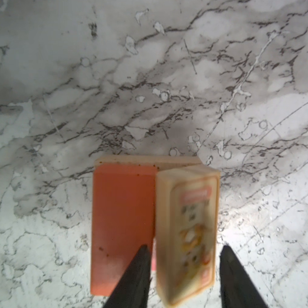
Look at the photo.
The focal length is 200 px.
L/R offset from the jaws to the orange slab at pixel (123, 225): 2.8 cm left.
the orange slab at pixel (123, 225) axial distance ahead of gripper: 1.0 cm.
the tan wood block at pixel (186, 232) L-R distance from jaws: 0.2 cm right.
